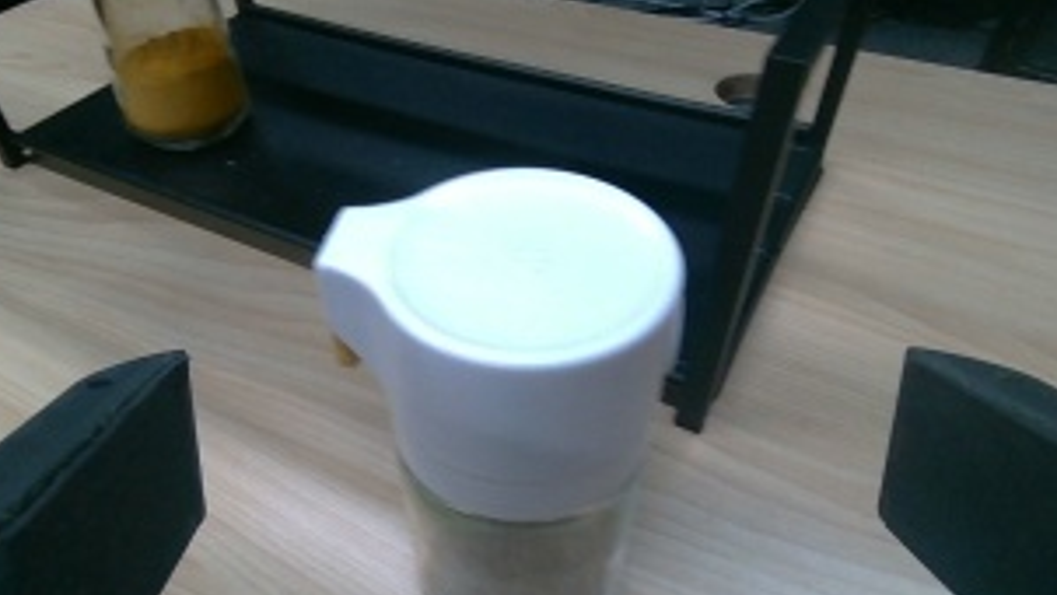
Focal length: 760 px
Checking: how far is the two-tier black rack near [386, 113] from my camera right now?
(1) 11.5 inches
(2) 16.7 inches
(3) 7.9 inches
(2) 16.7 inches
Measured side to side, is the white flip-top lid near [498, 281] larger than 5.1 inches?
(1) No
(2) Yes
(1) No
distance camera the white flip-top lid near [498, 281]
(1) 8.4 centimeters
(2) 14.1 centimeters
(2) 14.1 centimeters
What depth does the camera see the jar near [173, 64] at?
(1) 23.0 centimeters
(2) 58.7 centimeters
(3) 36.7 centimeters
(3) 36.7 centimeters
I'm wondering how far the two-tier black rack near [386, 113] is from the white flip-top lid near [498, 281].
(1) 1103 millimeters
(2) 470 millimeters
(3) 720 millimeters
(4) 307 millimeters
(4) 307 millimeters
